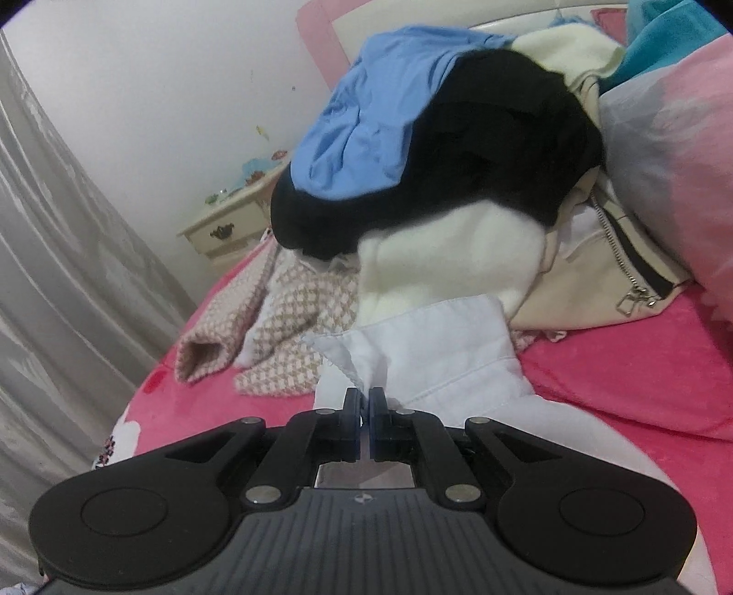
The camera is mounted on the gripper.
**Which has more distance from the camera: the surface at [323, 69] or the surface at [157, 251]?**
surface at [157, 251]

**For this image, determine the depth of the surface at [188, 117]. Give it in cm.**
106.4

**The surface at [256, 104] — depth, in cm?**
110.9

